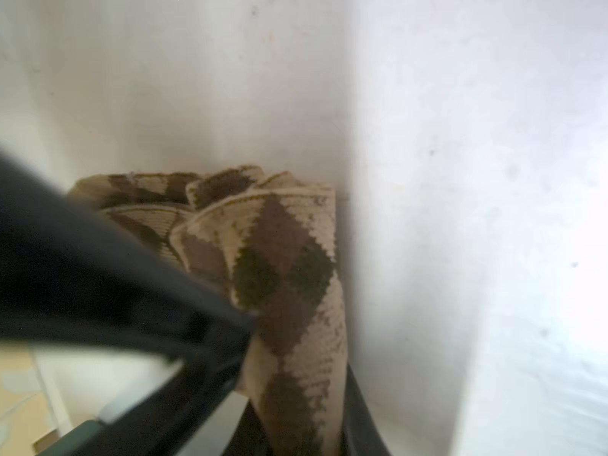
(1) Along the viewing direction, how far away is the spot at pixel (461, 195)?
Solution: 65 millimeters, roughly.
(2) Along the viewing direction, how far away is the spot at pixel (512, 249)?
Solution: 63 millimeters, roughly.
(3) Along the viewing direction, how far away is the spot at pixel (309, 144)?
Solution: 81 millimeters, roughly.
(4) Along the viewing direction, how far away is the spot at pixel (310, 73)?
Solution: 74 millimeters, roughly.
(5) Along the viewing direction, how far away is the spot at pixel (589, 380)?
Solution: 63 millimeters, roughly.
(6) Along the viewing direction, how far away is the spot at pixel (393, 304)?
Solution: 84 millimeters, roughly.
